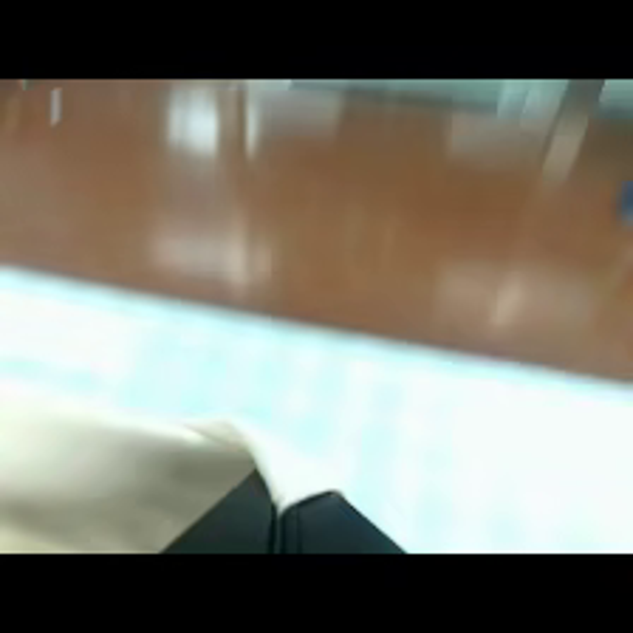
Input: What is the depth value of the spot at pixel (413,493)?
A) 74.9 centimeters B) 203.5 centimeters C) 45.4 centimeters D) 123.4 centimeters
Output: C
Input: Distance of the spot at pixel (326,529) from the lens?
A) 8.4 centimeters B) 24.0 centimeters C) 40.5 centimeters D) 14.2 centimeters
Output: D
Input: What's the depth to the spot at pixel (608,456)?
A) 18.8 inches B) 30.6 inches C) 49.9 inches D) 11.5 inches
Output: A
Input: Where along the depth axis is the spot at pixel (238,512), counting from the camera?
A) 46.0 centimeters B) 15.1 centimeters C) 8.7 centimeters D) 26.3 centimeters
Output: B
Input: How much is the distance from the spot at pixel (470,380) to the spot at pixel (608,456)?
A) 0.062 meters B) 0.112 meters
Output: B
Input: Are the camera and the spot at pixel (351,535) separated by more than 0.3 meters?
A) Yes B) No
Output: B
